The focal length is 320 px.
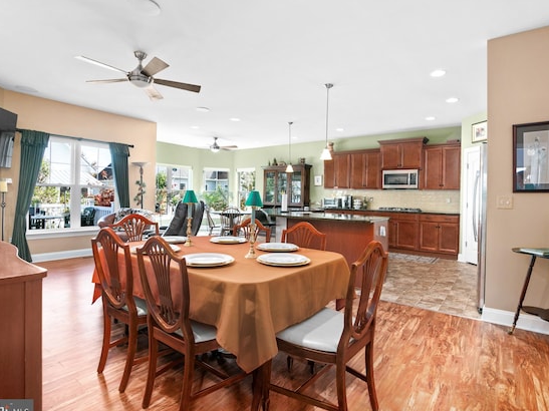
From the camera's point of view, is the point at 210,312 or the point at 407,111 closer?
the point at 210,312

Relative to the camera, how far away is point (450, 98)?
4699mm

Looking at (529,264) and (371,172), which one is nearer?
(529,264)

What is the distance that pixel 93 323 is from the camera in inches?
115

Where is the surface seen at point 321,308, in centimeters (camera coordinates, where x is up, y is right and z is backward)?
(-65, 30, -200)

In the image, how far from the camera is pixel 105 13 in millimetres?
2745

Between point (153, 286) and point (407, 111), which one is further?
point (407, 111)

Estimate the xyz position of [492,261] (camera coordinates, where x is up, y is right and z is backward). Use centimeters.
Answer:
(-53, 209, -298)

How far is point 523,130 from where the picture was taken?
2.81 metres

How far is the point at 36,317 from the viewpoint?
1131 mm

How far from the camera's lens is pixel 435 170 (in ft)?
20.7

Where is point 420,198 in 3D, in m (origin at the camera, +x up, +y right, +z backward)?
(0.14, 3.13, -6.74)

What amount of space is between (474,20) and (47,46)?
13.5 ft

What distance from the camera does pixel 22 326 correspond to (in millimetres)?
1096

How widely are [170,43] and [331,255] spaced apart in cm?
263

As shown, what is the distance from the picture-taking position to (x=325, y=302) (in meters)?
2.01

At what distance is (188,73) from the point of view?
4.02 meters

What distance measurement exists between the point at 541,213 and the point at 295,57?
2817mm

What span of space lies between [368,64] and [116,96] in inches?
150

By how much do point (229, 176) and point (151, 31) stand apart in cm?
736

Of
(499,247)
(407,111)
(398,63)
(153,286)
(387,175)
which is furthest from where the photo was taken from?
(387,175)

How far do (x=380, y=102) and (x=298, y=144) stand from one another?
3.99 meters

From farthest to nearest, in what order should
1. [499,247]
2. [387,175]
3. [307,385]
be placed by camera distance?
1. [387,175]
2. [499,247]
3. [307,385]
